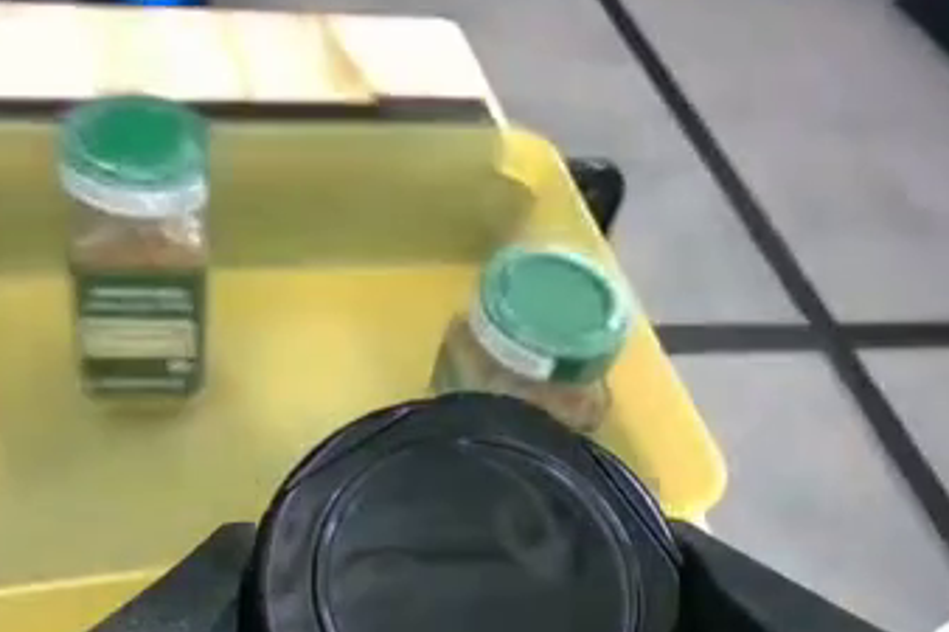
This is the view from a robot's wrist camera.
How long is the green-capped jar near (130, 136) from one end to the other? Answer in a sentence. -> The longest measurement of the green-capped jar near (130, 136) is around 9.9 cm.
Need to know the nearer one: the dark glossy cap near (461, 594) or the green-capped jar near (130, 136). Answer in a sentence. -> Comparing the dark glossy cap near (461, 594) with the green-capped jar near (130, 136), the nearer to the camera is the dark glossy cap.
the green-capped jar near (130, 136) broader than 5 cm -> no
